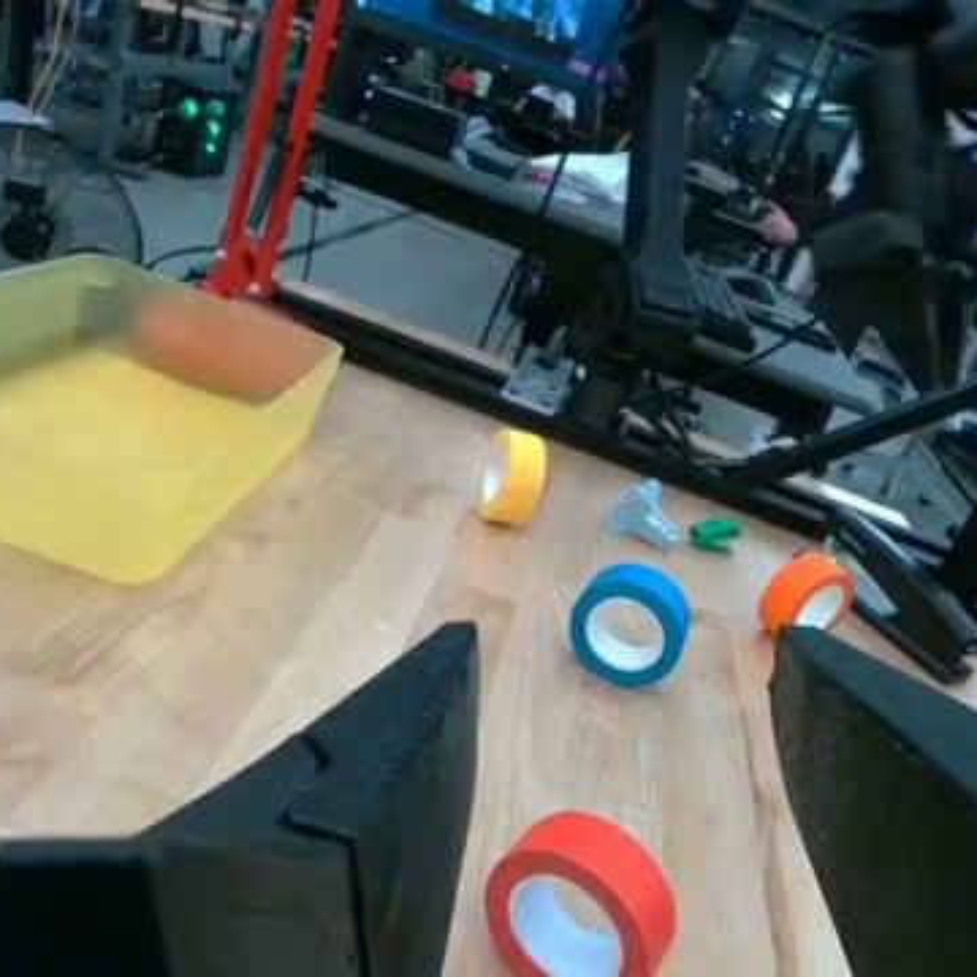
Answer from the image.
> how far between the yellow tape roll seen at <511, 487> and the blue tape seen at <625, 663>
Answer in inches.
I get 6.2 inches.
> Before I pick it up, is the blue tape seen at <625, 663> wider than 4 inches?
nope
> I want to know how far the yellow tape roll seen at <511, 487> is from the camera. Answer in inches.
The yellow tape roll seen at <511, 487> sits about 22.8 inches away.
